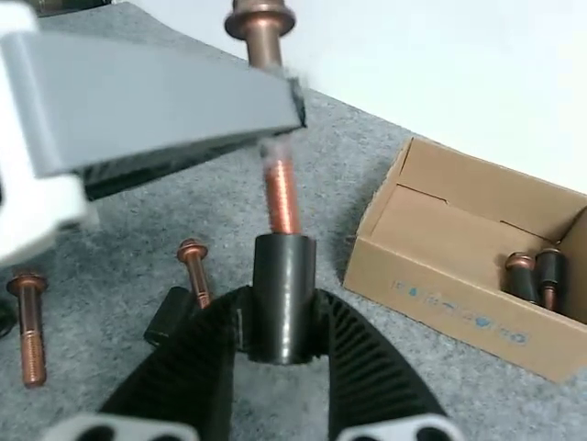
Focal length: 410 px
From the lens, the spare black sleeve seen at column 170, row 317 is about 24.4 centimetres away.
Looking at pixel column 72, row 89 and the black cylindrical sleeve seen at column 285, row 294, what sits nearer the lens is pixel column 72, row 89.
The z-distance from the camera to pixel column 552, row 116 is 40.2 centimetres.
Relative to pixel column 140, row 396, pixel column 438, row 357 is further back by 18.4 centimetres.
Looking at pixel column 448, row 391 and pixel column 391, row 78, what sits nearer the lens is pixel column 448, row 391.
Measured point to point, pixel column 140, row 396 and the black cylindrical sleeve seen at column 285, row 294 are 4.4 centimetres apart.
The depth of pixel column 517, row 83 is 40.5 centimetres.
